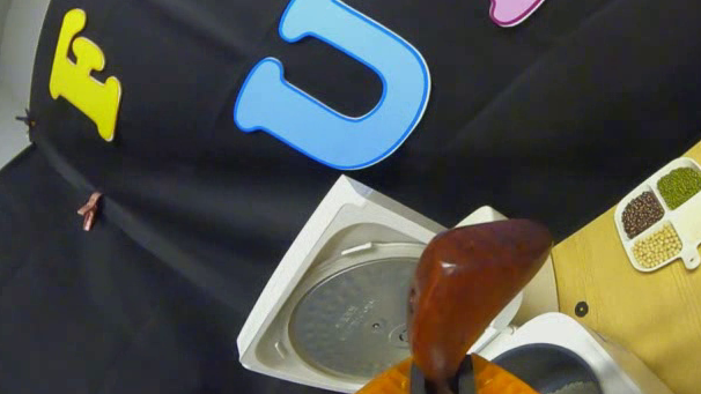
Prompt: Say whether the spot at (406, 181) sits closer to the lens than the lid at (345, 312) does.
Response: no

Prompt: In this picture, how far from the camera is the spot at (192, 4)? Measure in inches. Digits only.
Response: 22.0

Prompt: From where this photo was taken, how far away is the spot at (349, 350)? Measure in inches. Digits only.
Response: 13.2

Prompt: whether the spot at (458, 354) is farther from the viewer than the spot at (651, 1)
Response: no

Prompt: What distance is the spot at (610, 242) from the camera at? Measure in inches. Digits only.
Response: 18.5

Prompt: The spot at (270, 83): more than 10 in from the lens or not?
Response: yes

